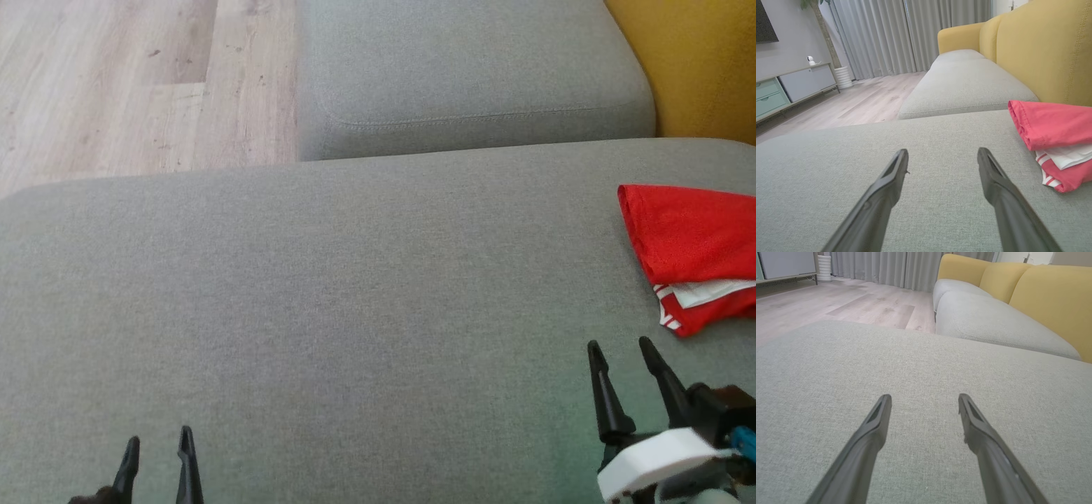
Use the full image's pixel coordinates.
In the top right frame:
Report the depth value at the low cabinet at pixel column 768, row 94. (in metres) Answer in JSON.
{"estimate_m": 1.978}
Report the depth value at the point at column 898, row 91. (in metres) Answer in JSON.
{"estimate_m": 2.499}
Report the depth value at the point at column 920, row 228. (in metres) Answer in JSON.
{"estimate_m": 0.189}
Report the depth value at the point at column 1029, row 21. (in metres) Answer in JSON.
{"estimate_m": 0.736}
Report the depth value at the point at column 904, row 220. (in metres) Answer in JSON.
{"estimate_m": 0.202}
